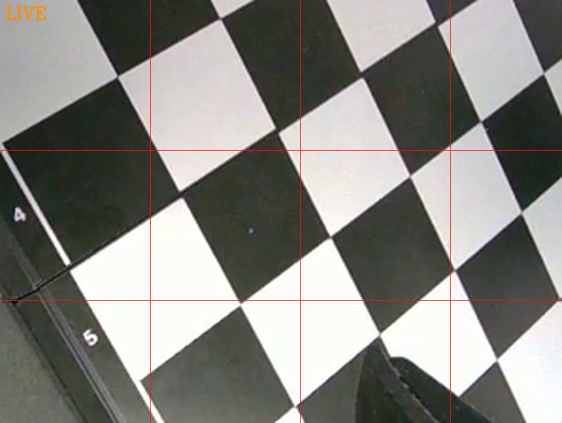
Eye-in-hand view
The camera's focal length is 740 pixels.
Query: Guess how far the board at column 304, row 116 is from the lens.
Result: 19.7 cm.
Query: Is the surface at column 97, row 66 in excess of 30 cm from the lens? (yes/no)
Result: No.
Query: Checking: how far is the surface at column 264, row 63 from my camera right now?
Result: 19.0 cm.
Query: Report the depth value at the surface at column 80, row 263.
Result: 16.7 cm.
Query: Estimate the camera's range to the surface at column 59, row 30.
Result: 16.0 cm.
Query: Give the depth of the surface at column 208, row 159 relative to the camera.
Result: 18.3 cm.
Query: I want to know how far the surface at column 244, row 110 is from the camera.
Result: 18.7 cm.
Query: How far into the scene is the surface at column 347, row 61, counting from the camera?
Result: 20.4 cm.
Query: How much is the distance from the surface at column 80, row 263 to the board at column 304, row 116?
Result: 7.1 cm.
